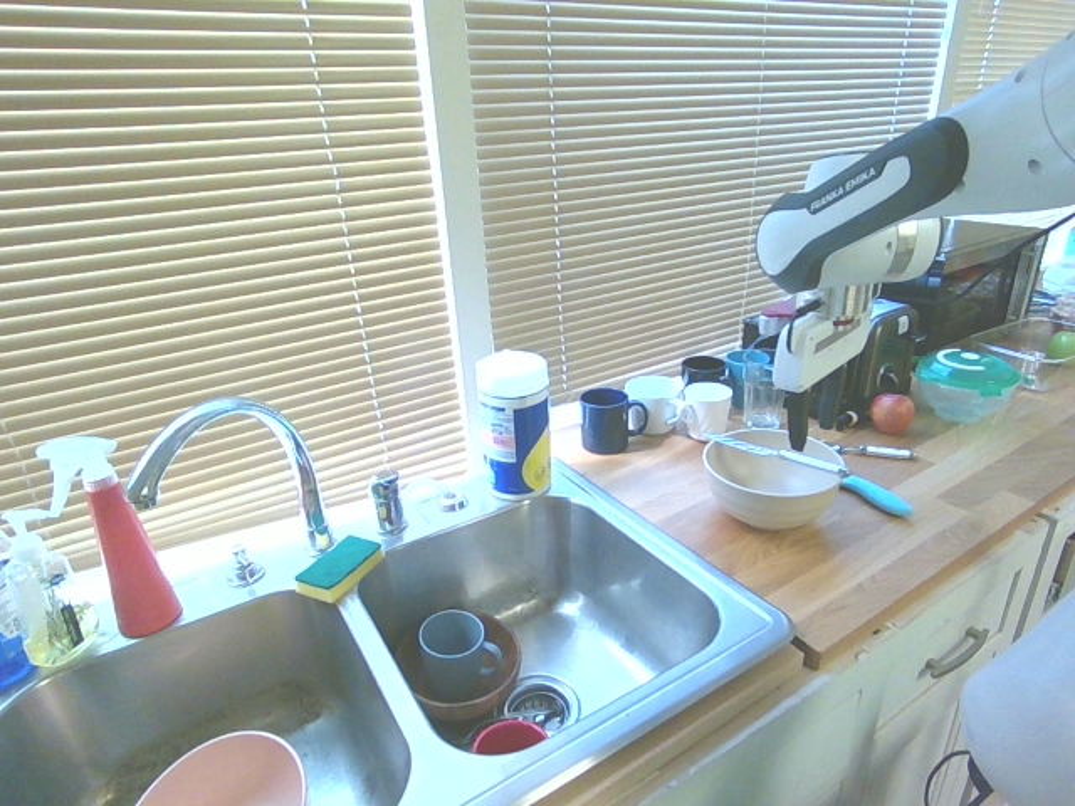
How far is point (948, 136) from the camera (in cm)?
47.7
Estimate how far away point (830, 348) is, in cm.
79.7
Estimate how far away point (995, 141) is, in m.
0.46
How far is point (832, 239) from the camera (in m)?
0.59
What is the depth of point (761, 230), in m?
0.68
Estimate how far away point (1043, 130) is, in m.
0.43
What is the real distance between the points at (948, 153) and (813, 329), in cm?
29.0
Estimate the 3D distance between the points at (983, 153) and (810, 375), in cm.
33.8
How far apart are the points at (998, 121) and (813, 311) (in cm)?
32.8
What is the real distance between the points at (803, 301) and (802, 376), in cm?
9.3
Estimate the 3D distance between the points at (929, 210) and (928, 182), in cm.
3.0
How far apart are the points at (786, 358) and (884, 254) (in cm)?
15.3
